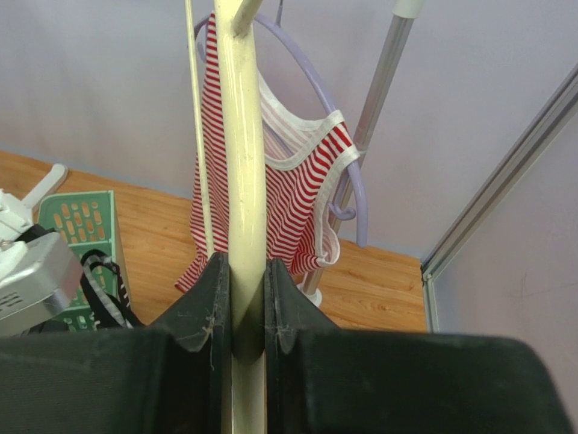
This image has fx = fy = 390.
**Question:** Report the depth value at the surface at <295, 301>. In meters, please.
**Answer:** Its depth is about 0.095 m.

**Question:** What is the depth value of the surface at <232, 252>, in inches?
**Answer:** The surface at <232, 252> sits about 4.9 in away.

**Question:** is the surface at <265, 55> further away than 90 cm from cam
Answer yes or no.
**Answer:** no

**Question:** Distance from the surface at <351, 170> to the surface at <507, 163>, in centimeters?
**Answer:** Roughly 46.2 cm in a straight line.

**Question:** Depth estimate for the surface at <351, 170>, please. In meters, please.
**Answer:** Estimated at 0.358 m.

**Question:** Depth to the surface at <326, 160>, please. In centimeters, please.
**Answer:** Its depth is about 37.5 cm.

